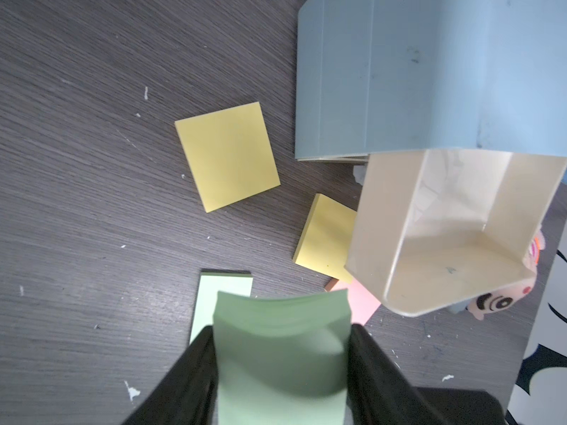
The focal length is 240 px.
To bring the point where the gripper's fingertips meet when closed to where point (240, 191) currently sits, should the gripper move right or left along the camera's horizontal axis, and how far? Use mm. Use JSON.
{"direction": "left", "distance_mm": 38}

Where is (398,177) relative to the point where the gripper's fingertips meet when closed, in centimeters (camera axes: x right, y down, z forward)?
(6.6, -6.6, 3.7)

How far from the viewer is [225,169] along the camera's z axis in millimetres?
213

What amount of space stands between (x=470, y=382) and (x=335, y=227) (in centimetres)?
46.3

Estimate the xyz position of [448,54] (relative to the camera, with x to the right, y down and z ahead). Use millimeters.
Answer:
(73, -66, 106)

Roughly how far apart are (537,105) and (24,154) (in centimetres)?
31.4

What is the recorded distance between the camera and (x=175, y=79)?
194 mm

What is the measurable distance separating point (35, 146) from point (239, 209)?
15.6 centimetres

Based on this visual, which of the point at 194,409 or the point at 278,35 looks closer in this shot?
the point at 194,409

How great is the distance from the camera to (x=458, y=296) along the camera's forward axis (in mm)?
159

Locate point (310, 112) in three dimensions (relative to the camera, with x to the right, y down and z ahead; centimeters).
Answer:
(2.4, -8.4, 21.1)

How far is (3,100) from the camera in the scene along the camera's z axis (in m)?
0.152

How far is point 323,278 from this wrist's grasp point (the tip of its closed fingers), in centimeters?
20.1

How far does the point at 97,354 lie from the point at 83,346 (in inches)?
0.52

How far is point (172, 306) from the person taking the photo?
0.714ft

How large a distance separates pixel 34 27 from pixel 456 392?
1.109 feet

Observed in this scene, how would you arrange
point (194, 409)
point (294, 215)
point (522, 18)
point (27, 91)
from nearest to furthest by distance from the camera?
point (194, 409) < point (522, 18) < point (27, 91) < point (294, 215)

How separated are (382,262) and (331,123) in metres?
0.103

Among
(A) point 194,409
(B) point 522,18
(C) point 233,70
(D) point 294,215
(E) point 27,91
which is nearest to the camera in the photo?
(A) point 194,409

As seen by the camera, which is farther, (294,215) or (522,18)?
(294,215)

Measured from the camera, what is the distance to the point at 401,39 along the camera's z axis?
0.410ft

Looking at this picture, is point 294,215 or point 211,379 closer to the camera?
point 211,379

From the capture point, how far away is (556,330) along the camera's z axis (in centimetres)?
58.9

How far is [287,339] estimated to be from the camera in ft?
0.255

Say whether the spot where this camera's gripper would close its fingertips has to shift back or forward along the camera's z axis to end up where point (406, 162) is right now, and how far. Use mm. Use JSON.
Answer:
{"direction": "forward", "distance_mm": 33}

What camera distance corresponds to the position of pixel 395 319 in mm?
355

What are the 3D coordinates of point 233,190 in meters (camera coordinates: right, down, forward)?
(-0.047, -0.019, 0.219)
